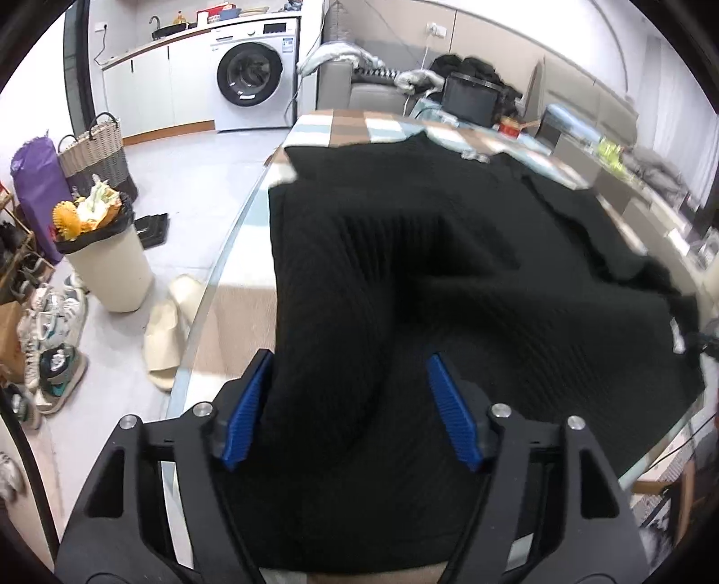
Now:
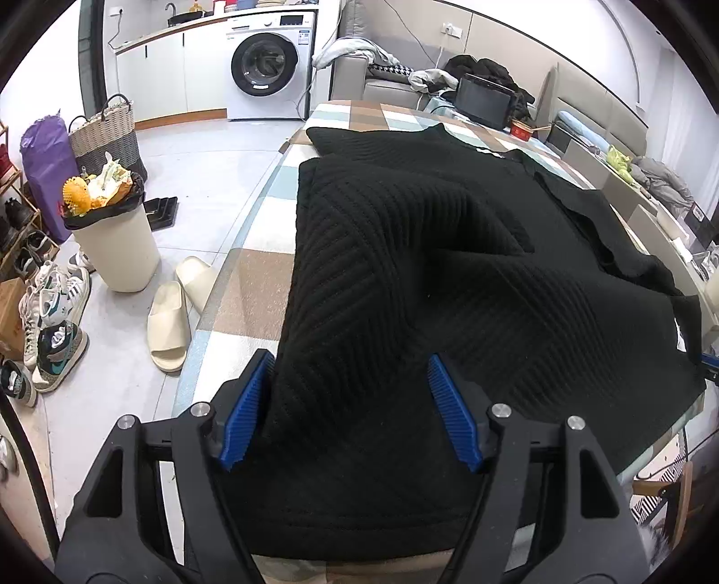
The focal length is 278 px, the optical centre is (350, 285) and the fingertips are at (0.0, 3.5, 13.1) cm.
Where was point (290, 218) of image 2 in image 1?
[267, 247]
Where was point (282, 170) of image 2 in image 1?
[258, 195]
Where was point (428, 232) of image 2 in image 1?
[399, 260]
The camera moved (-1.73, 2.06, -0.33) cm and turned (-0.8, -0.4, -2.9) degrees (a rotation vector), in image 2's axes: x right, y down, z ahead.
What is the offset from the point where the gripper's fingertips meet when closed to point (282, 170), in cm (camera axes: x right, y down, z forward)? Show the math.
Match in image 1: (258, 195)
Lens distortion: too large to triangulate
Depth ≈ 29.0 cm
Right of the camera ≈ -7.7 cm
Down from the camera ≈ -13.1 cm
Offset = (right, down, depth) − fingertips = (-7.7, -13.1, 29.0) − (0.0, 3.5, 13.1) = (-7.7, -16.6, 15.9) cm
Would the fingertips close on that exact spot? no
